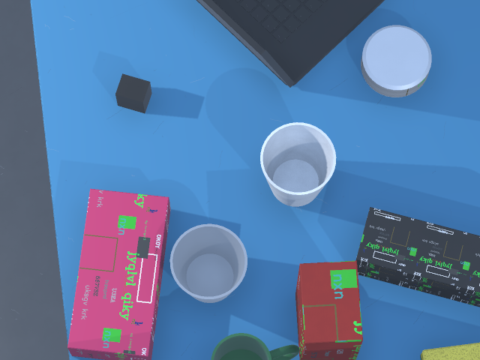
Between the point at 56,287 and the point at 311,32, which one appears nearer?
the point at 311,32

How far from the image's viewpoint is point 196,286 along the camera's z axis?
78.98 inches

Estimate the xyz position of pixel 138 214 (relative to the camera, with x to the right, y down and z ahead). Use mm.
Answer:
(-119, 40, 1980)

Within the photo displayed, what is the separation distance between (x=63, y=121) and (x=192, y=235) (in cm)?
23.8

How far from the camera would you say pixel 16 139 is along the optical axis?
115.18 inches

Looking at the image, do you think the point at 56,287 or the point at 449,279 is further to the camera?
the point at 56,287

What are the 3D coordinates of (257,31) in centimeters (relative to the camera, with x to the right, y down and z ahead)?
(2.2, -18.4, 209.0)

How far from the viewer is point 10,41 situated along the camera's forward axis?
2.977 metres

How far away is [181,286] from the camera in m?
1.928

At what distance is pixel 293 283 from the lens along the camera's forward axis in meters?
2.011

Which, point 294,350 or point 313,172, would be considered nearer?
point 294,350

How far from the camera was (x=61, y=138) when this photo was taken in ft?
6.768

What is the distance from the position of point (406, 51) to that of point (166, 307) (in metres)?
0.428

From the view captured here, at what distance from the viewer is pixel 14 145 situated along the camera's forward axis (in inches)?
115.05

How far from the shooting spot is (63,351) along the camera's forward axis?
2819mm

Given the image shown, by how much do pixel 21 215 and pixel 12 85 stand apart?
0.237 metres

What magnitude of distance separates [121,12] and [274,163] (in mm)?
281
